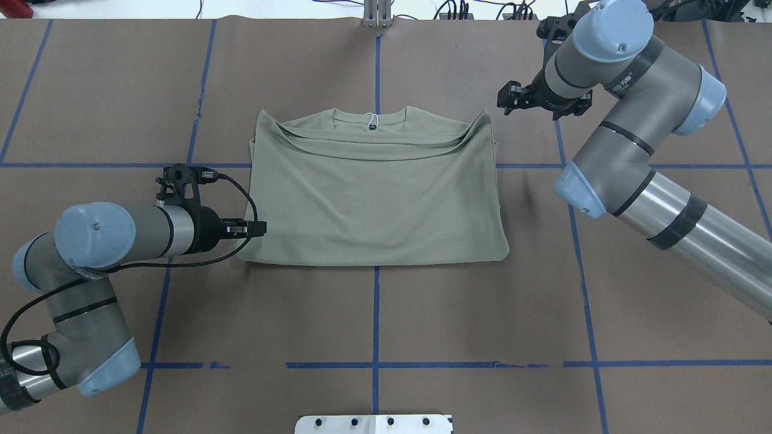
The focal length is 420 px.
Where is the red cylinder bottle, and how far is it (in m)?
(11, 9), 1.122 m
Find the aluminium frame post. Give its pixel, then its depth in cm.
(377, 13), 99.1 cm
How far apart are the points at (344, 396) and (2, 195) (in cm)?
80.2
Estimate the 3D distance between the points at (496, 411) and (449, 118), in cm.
59.6
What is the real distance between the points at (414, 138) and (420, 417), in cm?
54.5
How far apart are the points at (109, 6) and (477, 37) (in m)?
1.027
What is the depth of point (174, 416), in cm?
72.4
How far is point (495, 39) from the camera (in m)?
1.026
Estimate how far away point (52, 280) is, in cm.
52.9
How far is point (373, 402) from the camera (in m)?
0.734
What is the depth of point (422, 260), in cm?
81.7
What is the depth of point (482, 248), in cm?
81.4
